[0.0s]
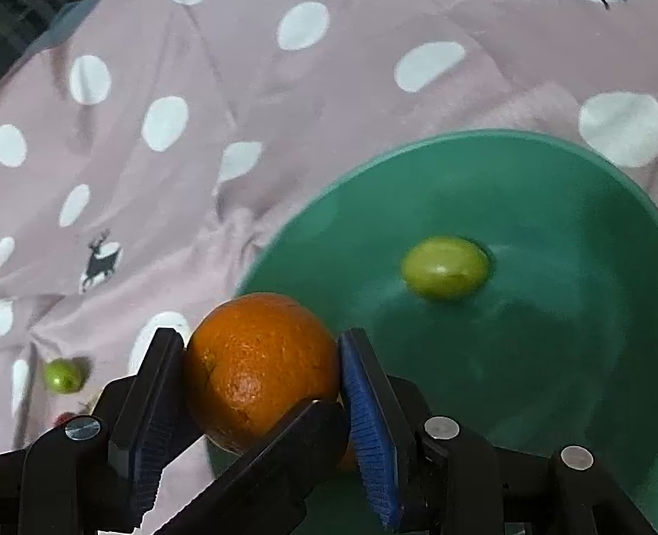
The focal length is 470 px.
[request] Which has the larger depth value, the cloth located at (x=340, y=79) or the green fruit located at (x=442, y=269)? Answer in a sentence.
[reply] Depth comparison of the cloth located at (x=340, y=79) and the green fruit located at (x=442, y=269): the farther is the cloth.
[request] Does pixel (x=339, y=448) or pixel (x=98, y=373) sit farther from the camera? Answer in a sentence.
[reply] Between pixel (x=339, y=448) and pixel (x=98, y=373), the more distant from the lens is pixel (x=98, y=373).
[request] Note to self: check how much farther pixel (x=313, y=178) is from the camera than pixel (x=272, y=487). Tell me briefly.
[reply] Relative to pixel (x=272, y=487), pixel (x=313, y=178) is further back by 27.0 centimeters.
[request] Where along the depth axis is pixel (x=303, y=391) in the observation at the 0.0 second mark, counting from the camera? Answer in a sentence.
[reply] The distance between the camera and pixel (x=303, y=391) in the observation at the 0.0 second mark comes out to 10.6 centimeters.
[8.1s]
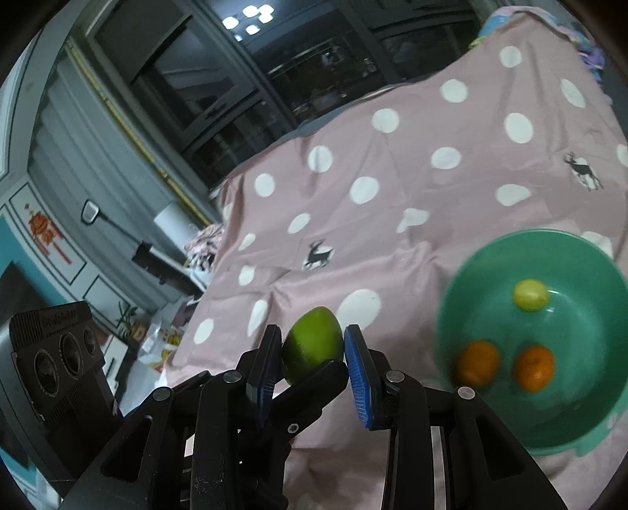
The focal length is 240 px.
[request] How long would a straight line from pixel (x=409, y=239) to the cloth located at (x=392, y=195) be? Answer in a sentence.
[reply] The direct distance between pixel (x=409, y=239) and the cloth located at (x=392, y=195) works out to 17.8 centimeters.
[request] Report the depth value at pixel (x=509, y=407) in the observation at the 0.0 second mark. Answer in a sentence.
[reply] The distance between the camera and pixel (x=509, y=407) in the observation at the 0.0 second mark comes out to 21.1 centimeters.
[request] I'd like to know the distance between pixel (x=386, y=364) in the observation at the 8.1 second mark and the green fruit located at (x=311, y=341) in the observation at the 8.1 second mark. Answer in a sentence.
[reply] Taking depth into account, pixel (x=386, y=364) in the observation at the 8.1 second mark and the green fruit located at (x=311, y=341) in the observation at the 8.1 second mark are 4.0 centimeters apart.
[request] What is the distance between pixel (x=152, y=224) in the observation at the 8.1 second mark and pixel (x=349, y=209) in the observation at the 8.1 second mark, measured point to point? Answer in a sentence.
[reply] The real-world distance between pixel (x=152, y=224) in the observation at the 8.1 second mark and pixel (x=349, y=209) in the observation at the 8.1 second mark is approximately 146.8 centimeters.
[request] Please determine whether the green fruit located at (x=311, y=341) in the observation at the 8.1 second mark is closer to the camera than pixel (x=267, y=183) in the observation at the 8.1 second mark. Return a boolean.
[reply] True
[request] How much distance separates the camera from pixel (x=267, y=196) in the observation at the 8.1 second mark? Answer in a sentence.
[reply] Along the camera's viewing axis, pixel (x=267, y=196) in the observation at the 8.1 second mark is 69.0 centimeters out.
